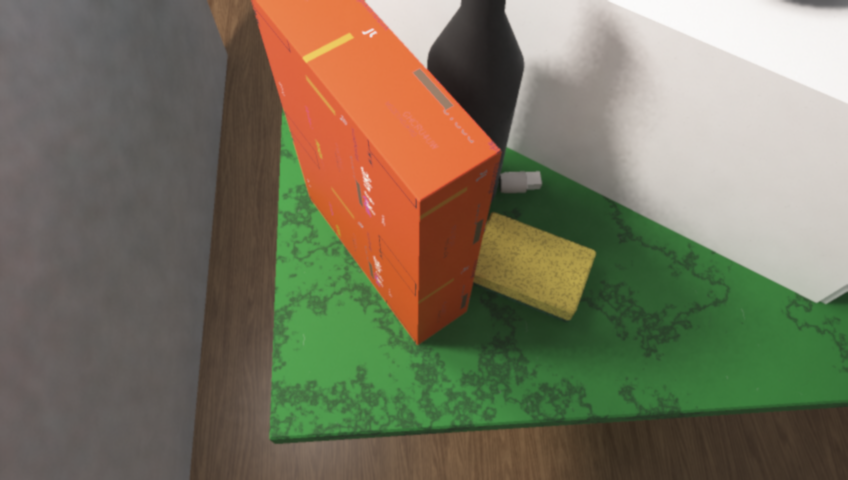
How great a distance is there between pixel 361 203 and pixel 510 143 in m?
0.263

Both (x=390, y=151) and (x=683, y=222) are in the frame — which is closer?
(x=390, y=151)

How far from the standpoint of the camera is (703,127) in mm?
515

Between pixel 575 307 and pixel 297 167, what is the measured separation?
1.042 ft

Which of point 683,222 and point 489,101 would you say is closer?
point 489,101

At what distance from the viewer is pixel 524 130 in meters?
0.645

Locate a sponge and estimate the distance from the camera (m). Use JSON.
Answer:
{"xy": [532, 267], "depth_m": 0.593}

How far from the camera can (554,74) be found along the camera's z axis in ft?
1.834

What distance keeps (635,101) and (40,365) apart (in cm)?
71.5

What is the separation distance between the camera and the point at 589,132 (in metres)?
0.594

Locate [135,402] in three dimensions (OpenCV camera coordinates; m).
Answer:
(-0.456, 0.257, 1.005)

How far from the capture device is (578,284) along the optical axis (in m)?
0.586

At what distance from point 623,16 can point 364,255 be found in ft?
0.939

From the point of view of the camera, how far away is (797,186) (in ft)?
1.674

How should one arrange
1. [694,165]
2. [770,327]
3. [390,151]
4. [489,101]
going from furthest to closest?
[770,327]
[694,165]
[489,101]
[390,151]

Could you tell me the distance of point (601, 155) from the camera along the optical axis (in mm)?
611

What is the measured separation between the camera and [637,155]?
58.4cm

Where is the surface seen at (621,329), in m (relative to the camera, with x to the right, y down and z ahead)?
(0.185, 0.084, 0.597)
